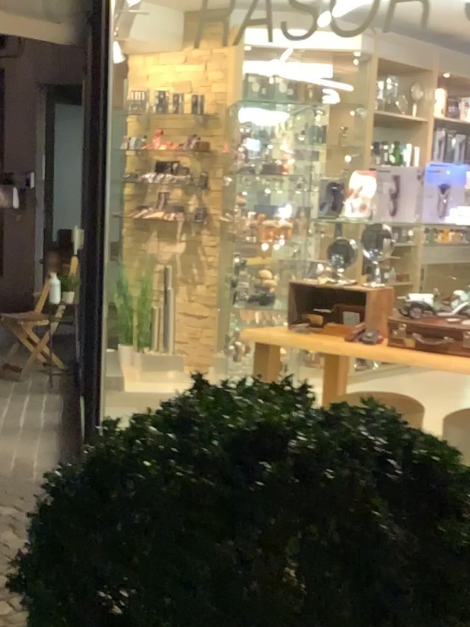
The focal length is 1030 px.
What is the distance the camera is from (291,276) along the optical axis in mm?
4785

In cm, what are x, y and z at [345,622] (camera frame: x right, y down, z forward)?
(16, 44, 147)

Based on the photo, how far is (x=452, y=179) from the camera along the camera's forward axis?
4578mm

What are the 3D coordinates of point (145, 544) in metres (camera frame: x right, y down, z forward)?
(-0.13, 0.35, 1.53)

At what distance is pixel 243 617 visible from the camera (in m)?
1.45

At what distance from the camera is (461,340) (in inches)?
167

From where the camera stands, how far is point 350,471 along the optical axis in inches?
63.1

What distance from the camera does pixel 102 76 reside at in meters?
4.46

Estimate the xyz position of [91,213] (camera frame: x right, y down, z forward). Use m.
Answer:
(-0.62, -0.43, 4.50)

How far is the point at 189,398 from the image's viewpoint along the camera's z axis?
1800 mm

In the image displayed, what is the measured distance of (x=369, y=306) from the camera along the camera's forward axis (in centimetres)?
453

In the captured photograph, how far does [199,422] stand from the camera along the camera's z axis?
1.74 meters
